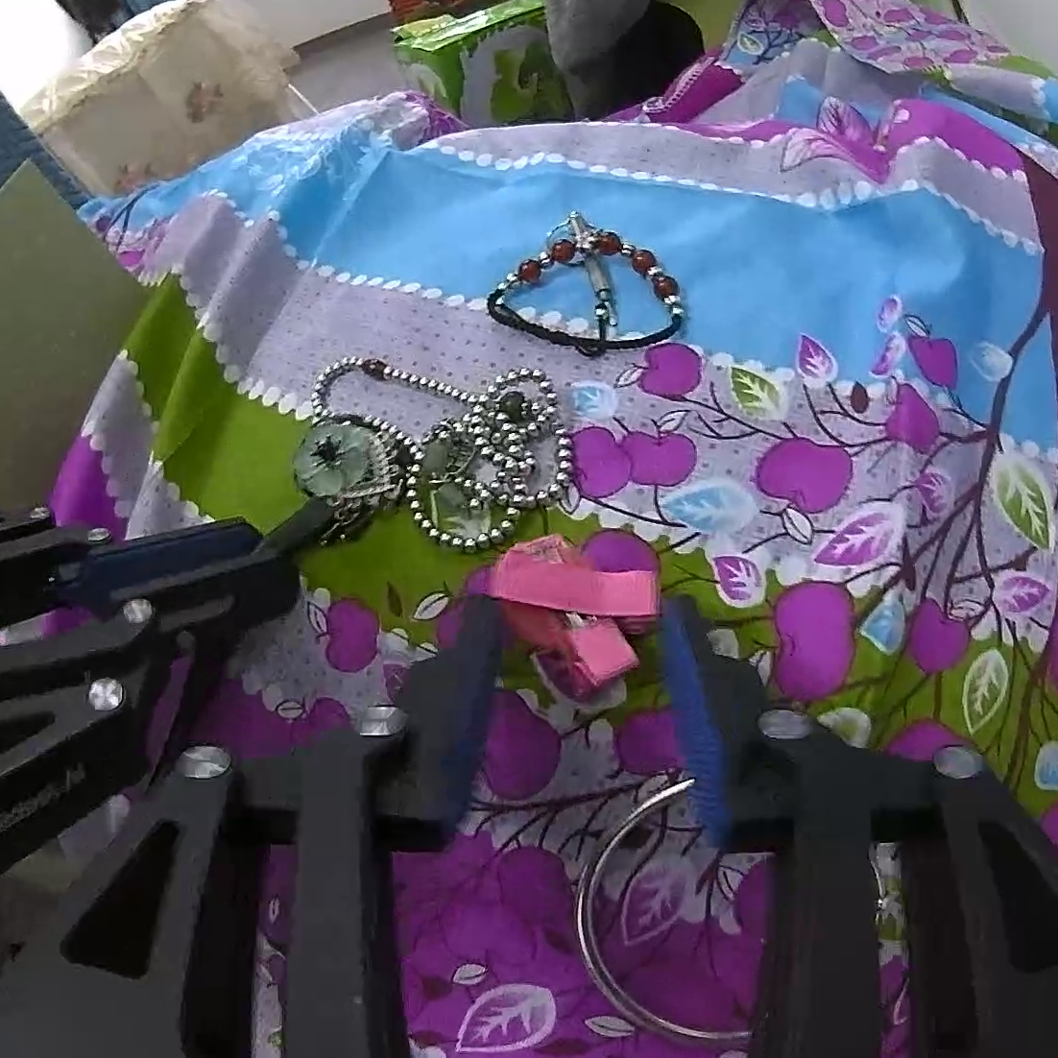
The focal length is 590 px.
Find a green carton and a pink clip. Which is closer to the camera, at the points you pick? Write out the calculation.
Green carton: pixel (485, 67), depth ≈ 54.1 cm
Pink clip: pixel (560, 605), depth ≈ 11.7 cm
Comparison: 11.7 < 54.1
Answer: pink clip
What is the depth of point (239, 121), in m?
0.561
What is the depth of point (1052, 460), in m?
0.124
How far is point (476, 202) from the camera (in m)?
0.208
